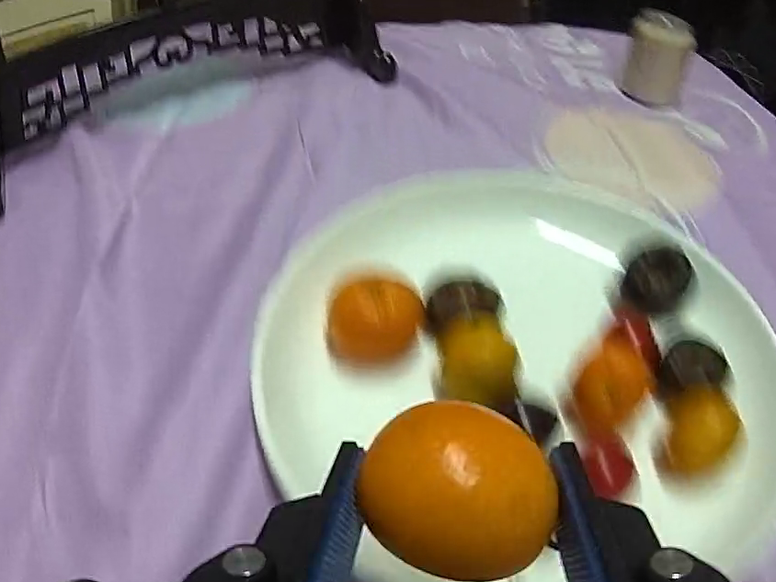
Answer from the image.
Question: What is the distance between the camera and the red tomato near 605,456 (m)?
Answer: 0.210 m

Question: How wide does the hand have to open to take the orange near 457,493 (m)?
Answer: 0.039 m

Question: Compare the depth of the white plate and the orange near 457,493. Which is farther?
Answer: the white plate

